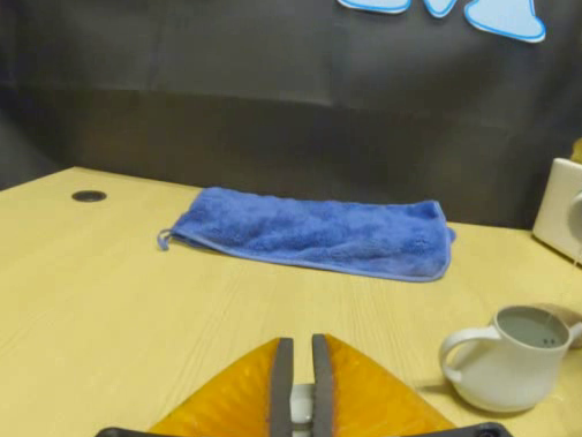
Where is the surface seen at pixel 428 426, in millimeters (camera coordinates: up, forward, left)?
(-66, 80, -37)

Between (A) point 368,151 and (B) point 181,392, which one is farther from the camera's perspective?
(A) point 368,151

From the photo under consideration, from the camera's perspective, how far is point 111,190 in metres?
0.60

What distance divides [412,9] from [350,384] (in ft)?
2.13

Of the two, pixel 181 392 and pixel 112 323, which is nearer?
pixel 181 392

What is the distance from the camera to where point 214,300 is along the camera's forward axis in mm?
331

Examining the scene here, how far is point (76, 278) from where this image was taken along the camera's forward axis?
0.32 meters

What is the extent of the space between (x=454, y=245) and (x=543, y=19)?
1.737 ft

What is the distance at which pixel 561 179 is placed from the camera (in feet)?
1.74

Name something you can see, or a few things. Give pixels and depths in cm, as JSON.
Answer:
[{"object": "light wooden table", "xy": [20, 334], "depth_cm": 21.7}, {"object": "white box", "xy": [560, 200], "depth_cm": 53.0}, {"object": "folded blue towel", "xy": [312, 231], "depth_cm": 46.2}, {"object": "white teapot", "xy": [508, 356], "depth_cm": 19.3}]

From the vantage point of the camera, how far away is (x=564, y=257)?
1.677 feet

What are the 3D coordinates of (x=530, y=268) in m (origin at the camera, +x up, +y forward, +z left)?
(-0.097, 0.466, -0.362)

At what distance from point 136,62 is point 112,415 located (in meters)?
0.63

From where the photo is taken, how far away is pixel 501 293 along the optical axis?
390 millimetres

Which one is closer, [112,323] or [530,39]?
[112,323]

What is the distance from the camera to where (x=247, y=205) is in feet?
1.67

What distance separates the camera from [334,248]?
446 mm

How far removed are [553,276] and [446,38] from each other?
0.48 m
